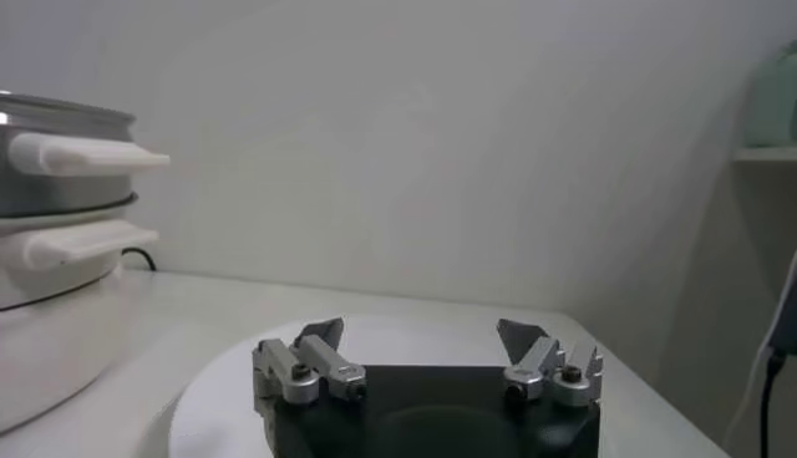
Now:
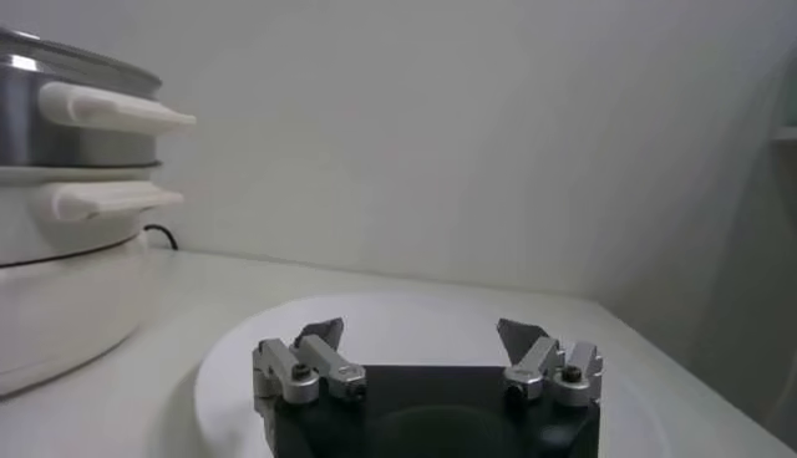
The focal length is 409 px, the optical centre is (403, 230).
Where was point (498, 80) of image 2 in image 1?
[472, 102]
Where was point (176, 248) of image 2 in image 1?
[154, 269]
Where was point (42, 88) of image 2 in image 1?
[13, 141]
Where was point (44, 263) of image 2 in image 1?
[16, 309]
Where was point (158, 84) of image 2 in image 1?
[132, 119]
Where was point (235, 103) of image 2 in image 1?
[213, 125]
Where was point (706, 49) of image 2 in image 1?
[670, 72]
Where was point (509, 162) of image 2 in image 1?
[485, 181]
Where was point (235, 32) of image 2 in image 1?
[212, 55]
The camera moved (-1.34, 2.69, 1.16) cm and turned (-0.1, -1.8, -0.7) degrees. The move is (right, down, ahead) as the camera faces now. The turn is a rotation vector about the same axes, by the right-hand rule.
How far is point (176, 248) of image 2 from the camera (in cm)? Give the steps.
Match in image 1: (154, 269)
Lens distortion: small
With the camera's turn undone = (154, 269) rotated by (0.1, 1.8, 0.7) degrees = (171, 265)
Parallax in y = 265 − 248 = 17 px
Pixels from centre = 265 − 230 = 35 px
Depth = (focal length × move down − pixels from centre × move ahead) / parallax = (409 × 2.69 − 35 × 1.16) / 17 = (1100.21 − 40.6) / 17 = 1059.61 / 17 = 62.3 cm
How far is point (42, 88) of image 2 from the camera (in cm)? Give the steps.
Match in image 1: (13, 141)
Lens distortion: small
With the camera's turn undone = (13, 141) rotated by (0.1, 1.8, 0.7) degrees = (38, 138)
Parallax in y = 138 − 88 = 50 px
Pixels from centre = 138 − 230 = -92 px
Depth = (focal length × move down − pixels from centre × move ahead) / parallax = (409 × 2.69 − (-92) × 1.16) / 50 = (1100.21 − (-106.72)) / 50 = 1206.93 / 50 = 24.1 cm
